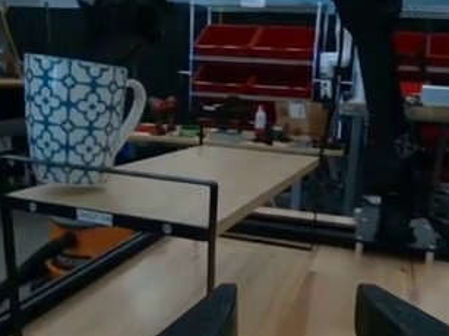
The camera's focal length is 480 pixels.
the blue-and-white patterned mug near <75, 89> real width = 9.7 cm
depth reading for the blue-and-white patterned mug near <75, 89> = 37.6 cm
